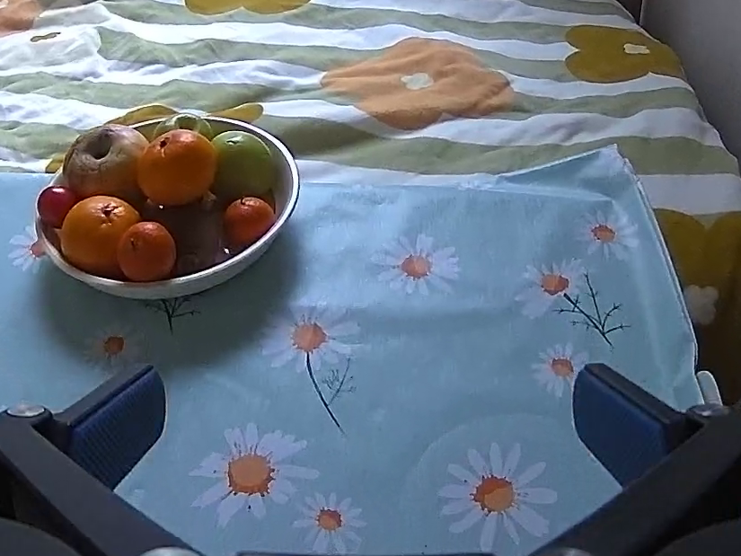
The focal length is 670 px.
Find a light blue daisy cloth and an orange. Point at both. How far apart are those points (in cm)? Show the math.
Light blue daisy cloth: pixel (373, 392), depth ≈ 38.9 cm
Orange: pixel (178, 161), depth ≈ 43.7 cm
Offset across the image ≈ 19.2 cm
Depth offset = 43.7 − 38.9 = 4.8 cm
Total distance = √(offset across the image² + depth offset²) = √(19.2² + 4.8²) = 19.8 cm
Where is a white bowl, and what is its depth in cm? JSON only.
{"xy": [288, 181], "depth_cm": 49.1}
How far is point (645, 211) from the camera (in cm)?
49.5
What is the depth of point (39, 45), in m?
1.116
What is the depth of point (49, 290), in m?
0.442
